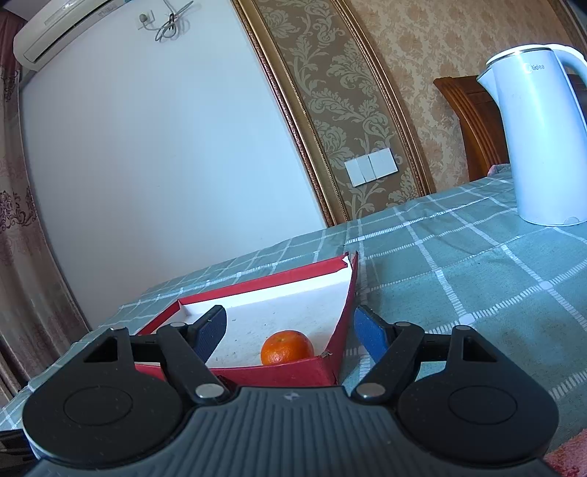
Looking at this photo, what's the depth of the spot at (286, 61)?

78.8 centimetres

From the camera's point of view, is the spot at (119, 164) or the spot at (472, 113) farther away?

The spot at (119, 164)

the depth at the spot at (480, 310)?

18.6 centimetres

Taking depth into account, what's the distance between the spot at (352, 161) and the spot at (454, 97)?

50.6 centimetres

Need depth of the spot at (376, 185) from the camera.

88.2 centimetres

